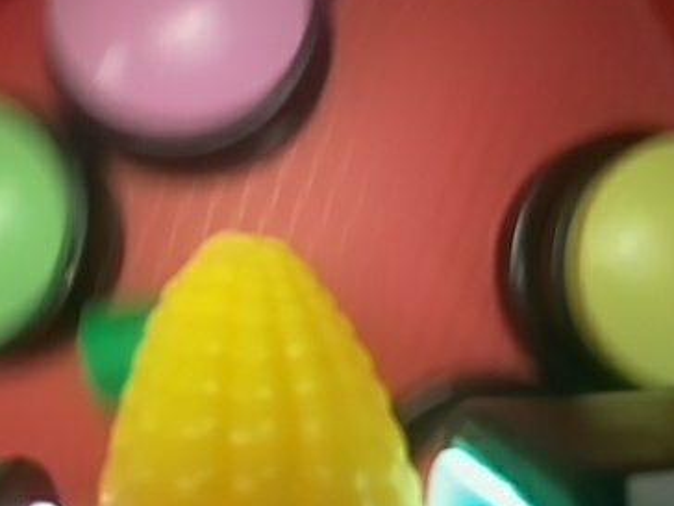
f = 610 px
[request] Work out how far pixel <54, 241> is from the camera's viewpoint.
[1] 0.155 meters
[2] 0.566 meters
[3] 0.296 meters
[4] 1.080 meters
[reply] [1] 0.155 meters
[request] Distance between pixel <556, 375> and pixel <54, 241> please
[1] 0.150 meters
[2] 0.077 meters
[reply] [1] 0.150 meters
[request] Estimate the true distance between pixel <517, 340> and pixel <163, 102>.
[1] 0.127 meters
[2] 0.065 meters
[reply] [1] 0.127 meters
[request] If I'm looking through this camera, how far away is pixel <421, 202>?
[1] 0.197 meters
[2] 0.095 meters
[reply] [1] 0.197 meters
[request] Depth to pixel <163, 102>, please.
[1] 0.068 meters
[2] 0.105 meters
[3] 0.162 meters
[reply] [3] 0.162 meters
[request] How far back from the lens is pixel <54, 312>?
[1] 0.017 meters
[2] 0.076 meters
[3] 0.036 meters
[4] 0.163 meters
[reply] [4] 0.163 meters
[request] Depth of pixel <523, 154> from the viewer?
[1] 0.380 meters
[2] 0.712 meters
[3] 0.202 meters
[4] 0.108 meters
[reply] [3] 0.202 meters
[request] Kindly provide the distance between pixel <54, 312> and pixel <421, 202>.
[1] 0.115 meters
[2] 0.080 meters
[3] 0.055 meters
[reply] [1] 0.115 meters
